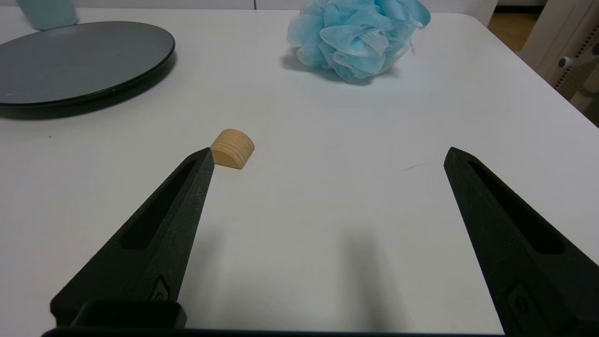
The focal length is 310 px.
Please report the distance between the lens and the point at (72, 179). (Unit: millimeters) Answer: About 246 millimeters.
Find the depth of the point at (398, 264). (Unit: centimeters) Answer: 19.5 centimeters from the camera.
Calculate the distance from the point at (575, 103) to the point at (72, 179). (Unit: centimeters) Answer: roughly 135.7 centimeters
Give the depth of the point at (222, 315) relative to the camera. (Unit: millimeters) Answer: Somewhere near 169 millimeters.
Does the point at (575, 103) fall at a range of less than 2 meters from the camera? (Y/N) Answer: Y
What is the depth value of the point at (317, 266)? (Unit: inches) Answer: Maybe 7.6 inches.
